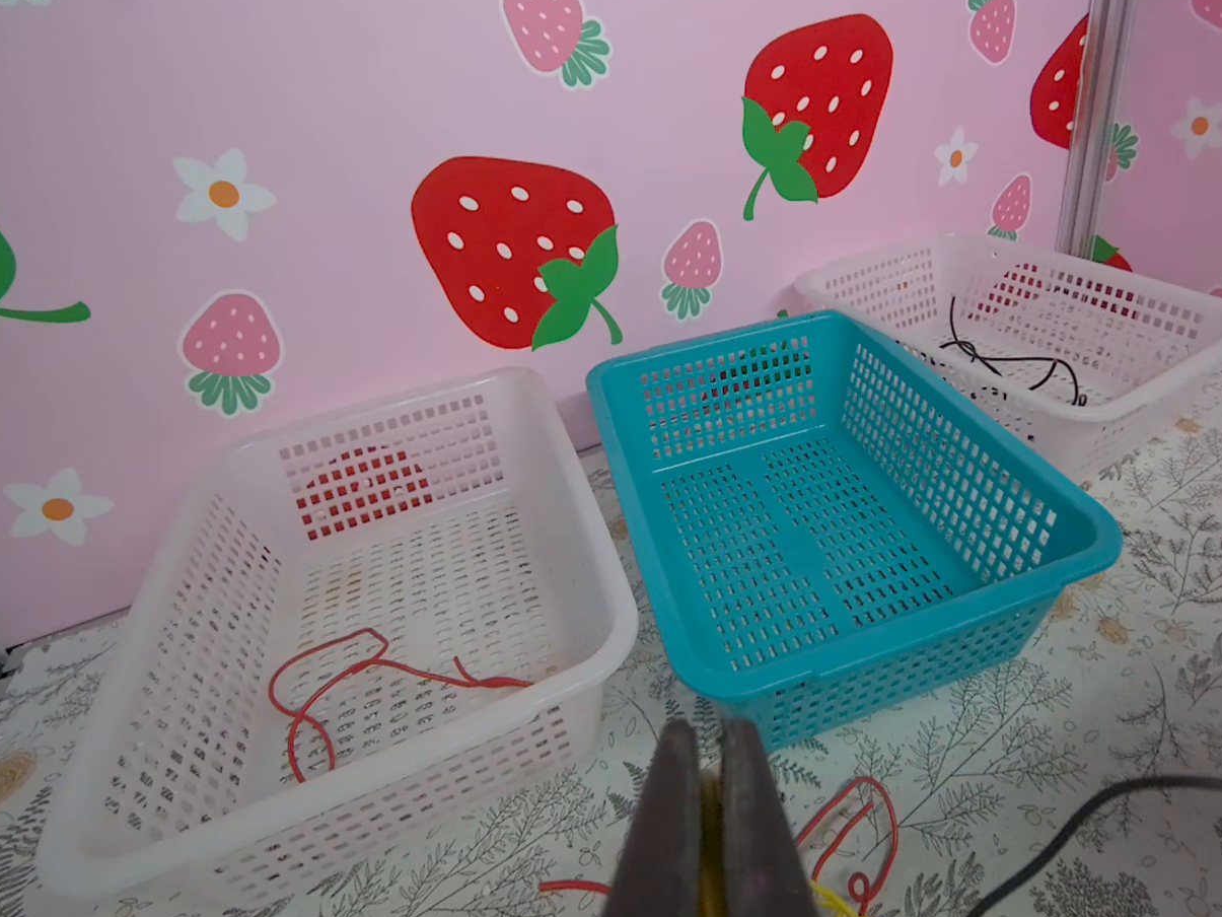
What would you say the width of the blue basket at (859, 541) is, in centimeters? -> 26.0 centimeters
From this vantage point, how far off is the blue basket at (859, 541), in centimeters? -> 53.8 centimeters
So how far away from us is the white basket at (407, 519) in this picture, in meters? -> 0.599 meters
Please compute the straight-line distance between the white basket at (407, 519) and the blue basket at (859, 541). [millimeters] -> 389 millimeters
